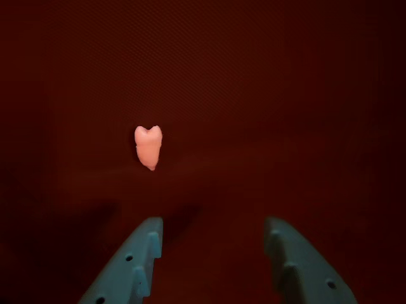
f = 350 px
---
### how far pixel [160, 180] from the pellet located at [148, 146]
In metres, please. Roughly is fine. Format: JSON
{"value_m": 0.03}

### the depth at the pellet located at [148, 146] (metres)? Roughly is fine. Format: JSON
{"value_m": 0.17}

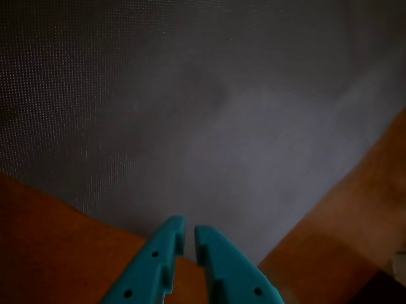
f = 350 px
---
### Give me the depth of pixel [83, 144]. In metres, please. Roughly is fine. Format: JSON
{"value_m": 0.14}

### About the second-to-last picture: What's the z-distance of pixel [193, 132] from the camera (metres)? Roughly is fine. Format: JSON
{"value_m": 0.18}

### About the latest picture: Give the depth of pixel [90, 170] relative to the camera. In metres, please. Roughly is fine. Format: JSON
{"value_m": 0.15}

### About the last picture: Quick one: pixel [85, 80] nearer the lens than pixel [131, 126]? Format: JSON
{"value": true}

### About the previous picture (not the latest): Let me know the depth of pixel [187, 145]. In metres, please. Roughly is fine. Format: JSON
{"value_m": 0.18}

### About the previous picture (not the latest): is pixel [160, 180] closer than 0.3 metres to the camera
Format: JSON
{"value": true}

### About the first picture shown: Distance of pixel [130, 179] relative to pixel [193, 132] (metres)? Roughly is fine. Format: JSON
{"value_m": 0.04}

